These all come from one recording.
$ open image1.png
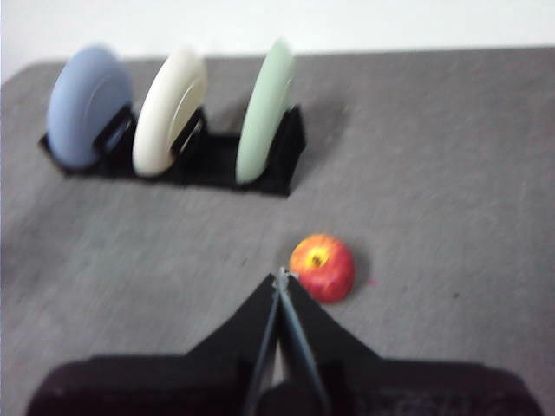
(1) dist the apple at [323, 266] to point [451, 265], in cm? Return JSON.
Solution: {"value_cm": 15.5}
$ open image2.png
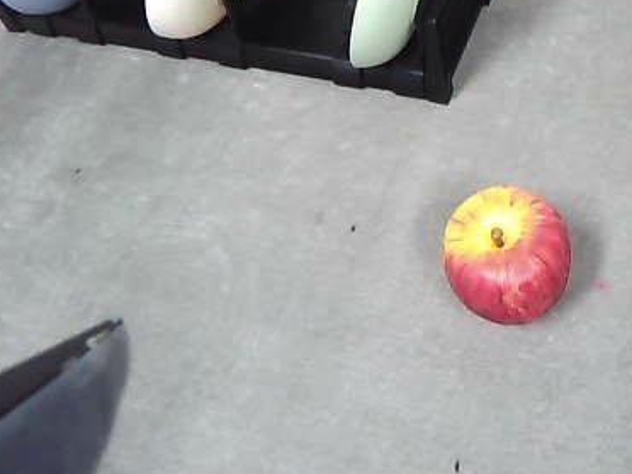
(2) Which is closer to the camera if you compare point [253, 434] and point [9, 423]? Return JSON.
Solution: {"value": "point [9, 423]"}
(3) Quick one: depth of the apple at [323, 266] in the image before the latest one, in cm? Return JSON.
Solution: {"value_cm": 40.5}
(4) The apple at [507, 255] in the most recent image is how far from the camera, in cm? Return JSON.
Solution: {"value_cm": 38.9}
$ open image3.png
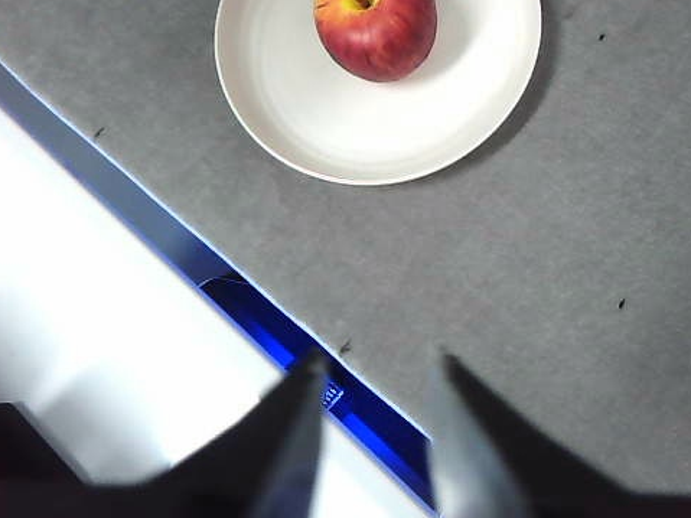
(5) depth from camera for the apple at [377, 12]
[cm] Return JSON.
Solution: {"value_cm": 35.3}
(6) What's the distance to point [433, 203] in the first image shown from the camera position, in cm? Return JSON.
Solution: {"value_cm": 50.9}
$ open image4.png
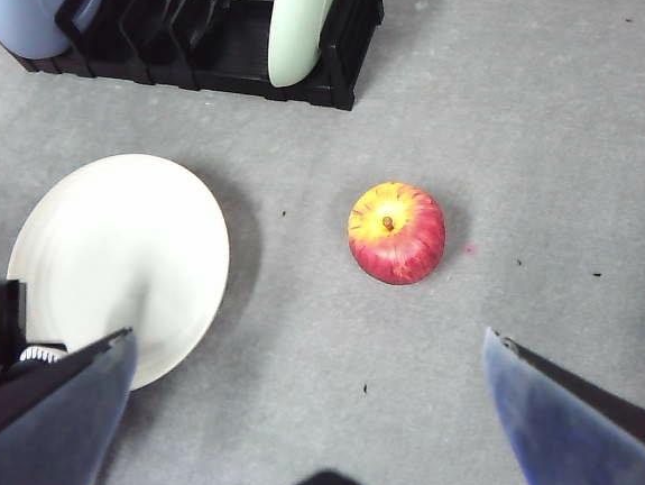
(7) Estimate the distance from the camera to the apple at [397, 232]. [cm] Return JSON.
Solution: {"value_cm": 34.6}
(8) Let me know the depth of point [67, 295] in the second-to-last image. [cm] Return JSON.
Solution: {"value_cm": 42.4}
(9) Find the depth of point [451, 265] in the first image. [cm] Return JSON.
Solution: {"value_cm": 44.7}
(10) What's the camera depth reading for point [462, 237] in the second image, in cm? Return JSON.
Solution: {"value_cm": 40.3}
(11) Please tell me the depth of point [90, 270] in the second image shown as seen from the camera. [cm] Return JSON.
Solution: {"value_cm": 52.5}
